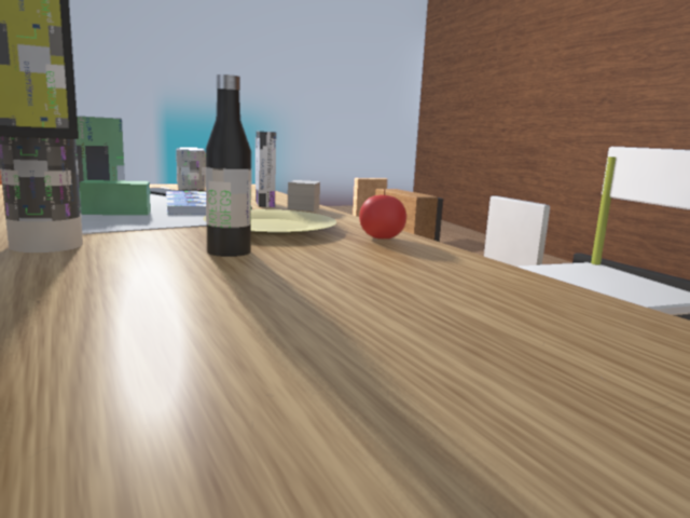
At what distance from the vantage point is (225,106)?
2.161ft

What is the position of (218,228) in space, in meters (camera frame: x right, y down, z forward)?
(-0.166, -0.040, 0.681)

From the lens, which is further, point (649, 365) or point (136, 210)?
point (136, 210)

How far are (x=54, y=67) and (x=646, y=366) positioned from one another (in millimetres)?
643

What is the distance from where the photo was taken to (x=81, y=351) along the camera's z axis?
38.3cm

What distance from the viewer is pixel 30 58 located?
554 millimetres

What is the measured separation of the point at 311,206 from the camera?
1.130m

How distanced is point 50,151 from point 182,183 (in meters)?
0.736

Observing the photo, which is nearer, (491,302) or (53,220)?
(491,302)

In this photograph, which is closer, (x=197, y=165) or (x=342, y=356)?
(x=342, y=356)

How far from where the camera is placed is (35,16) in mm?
547

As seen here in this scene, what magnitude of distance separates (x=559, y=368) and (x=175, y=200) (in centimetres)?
86.6

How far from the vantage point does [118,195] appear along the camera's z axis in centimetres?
94.3

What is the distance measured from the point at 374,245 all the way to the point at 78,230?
42.0cm

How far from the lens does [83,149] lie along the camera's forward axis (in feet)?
3.393

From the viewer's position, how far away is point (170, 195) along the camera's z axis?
1126 mm

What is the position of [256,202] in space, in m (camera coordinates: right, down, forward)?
(-0.210, -0.133, 1.223)

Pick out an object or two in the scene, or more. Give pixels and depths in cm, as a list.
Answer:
- plate [286, 221]: 94.3 cm
- block [303, 195]: 112.8 cm
- bottle [228, 176]: 66.5 cm
- box [265, 168]: 113.8 cm
